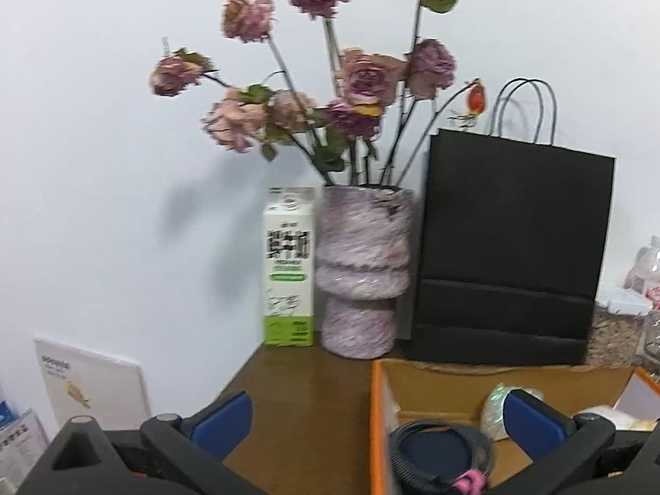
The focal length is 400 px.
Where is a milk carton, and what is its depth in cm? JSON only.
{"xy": [289, 214], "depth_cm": 53.1}
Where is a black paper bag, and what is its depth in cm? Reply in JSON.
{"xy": [515, 217], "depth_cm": 49.1}
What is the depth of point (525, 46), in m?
0.51
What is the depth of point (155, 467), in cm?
8.1
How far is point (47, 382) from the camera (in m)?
0.82
